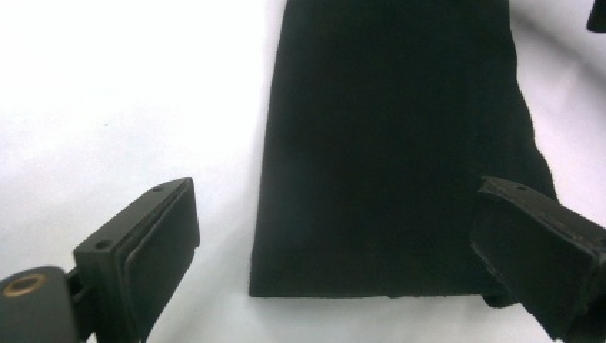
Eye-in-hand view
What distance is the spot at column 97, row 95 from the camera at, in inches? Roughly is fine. 6 inches
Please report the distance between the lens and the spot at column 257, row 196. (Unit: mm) 163 millimetres
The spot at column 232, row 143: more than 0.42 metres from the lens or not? no
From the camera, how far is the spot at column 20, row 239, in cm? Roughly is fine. 13 centimetres
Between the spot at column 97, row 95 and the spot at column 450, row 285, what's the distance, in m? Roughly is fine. 0.21 metres
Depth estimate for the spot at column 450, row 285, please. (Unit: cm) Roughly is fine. 17 centimetres
